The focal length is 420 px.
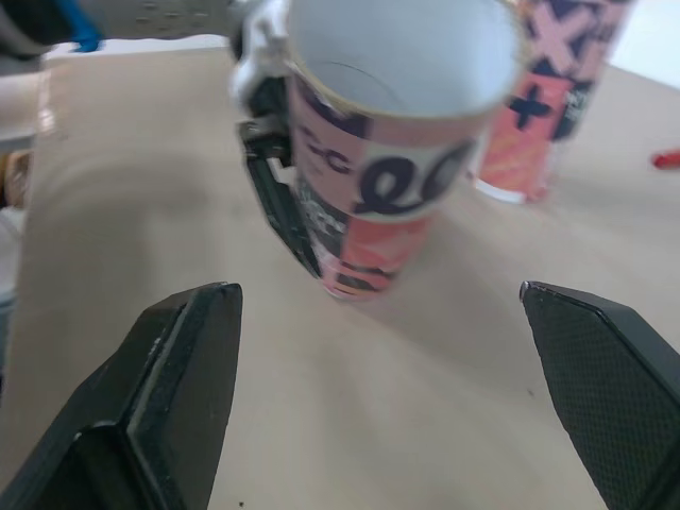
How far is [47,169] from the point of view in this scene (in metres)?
0.316

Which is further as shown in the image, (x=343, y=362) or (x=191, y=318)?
(x=343, y=362)

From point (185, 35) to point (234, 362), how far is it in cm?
23.9

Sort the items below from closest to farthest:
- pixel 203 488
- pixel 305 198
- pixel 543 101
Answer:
pixel 203 488, pixel 305 198, pixel 543 101

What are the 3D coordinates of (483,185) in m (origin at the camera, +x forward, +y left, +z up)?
(0.314, -0.107, 0.054)

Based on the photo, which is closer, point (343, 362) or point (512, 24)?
point (512, 24)

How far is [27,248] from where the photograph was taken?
0.256 metres

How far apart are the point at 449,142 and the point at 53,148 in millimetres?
345

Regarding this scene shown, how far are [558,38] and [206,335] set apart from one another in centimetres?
27.1

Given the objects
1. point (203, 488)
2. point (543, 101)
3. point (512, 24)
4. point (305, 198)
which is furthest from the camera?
point (543, 101)

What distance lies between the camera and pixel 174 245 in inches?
10.26

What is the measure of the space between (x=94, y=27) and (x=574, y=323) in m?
0.288

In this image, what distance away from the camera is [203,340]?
0.232 feet

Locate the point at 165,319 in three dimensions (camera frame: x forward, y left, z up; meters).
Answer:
(0.070, 0.030, -0.011)

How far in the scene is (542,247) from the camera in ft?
0.912

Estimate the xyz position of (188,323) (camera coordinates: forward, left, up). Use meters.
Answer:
(0.070, 0.026, -0.011)

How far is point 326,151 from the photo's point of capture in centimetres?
14.1

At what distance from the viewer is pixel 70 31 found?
24.0 centimetres

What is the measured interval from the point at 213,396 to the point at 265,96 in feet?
0.566

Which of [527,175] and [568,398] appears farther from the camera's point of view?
[527,175]

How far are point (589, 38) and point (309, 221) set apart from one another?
204 millimetres

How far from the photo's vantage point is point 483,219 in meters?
0.296

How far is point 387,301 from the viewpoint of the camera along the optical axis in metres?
0.232
